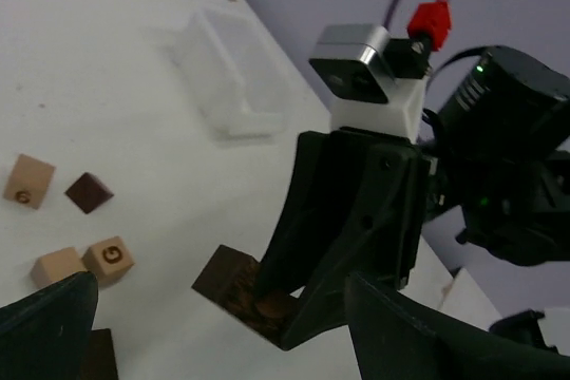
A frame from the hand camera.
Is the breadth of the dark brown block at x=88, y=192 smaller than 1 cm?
No.
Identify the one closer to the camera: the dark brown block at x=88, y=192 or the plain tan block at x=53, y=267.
The plain tan block.
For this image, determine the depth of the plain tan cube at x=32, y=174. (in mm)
About 343 mm.
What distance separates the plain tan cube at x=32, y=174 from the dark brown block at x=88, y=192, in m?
About 0.055 m.
